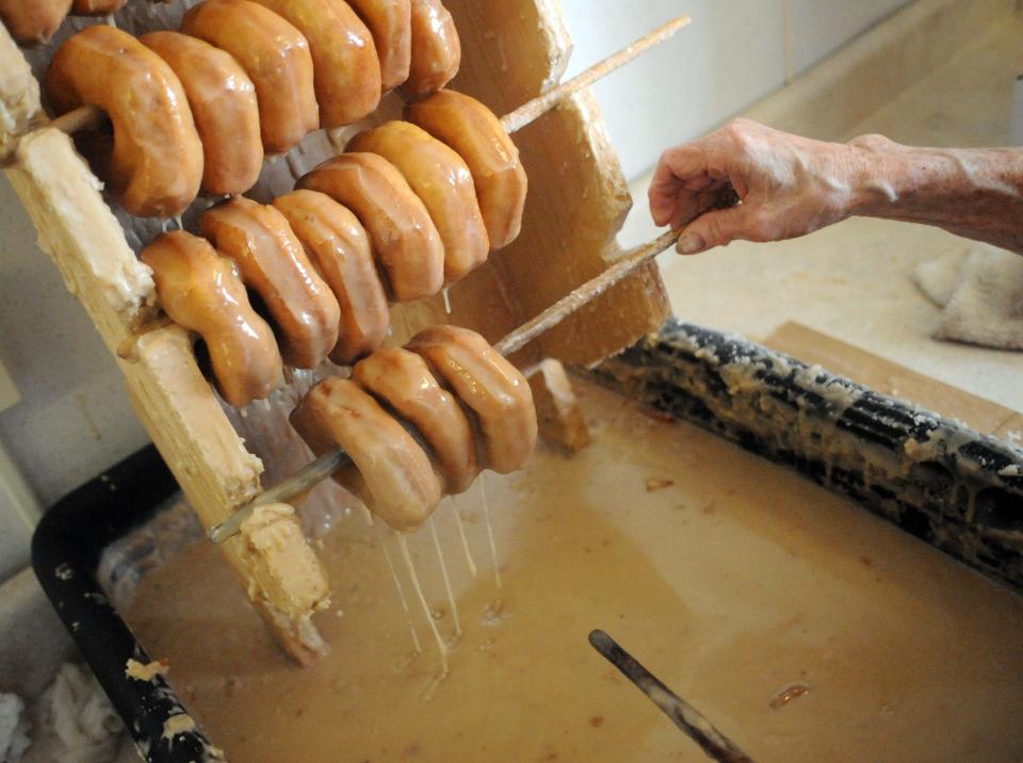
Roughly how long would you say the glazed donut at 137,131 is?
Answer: roughly 3.7 inches
